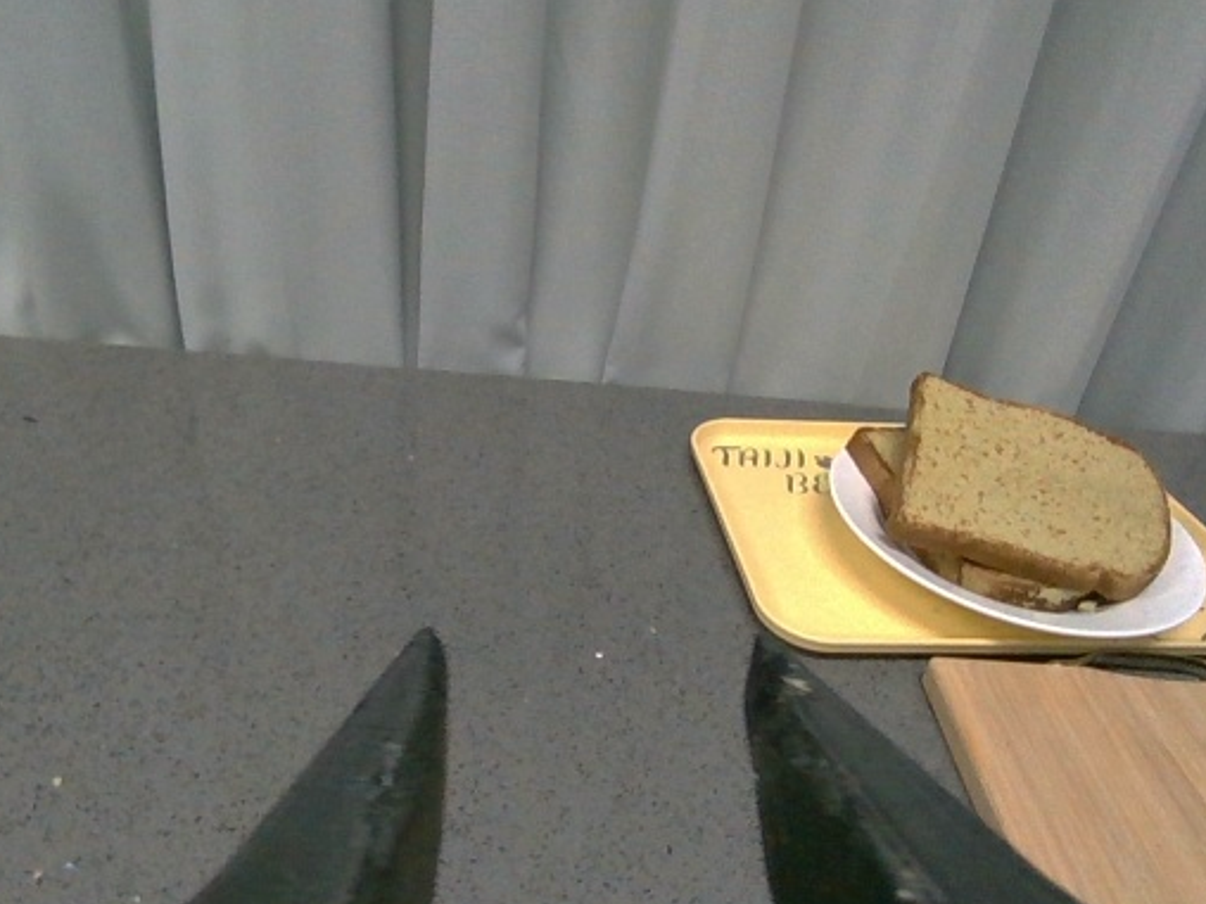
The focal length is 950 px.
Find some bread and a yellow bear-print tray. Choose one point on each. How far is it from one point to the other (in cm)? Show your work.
Bread: at (1012, 487), depth ≈ 52.2 cm
Yellow bear-print tray: at (822, 591), depth ≈ 53.4 cm
Difference across the image ≈ 11.8 cm
Depth difference = 53.4 − 52.2 = 1.2 cm
Straight-line distance = √(difference across the image² + depth difference²) = √(11.8² + 1.2²) = 11.9 cm
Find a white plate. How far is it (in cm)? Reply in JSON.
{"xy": [1176, 594], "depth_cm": 51.1}
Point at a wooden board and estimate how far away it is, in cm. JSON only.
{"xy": [1119, 781], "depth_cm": 41.2}
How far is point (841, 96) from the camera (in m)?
0.61
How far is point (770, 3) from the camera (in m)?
0.57
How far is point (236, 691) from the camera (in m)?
0.44
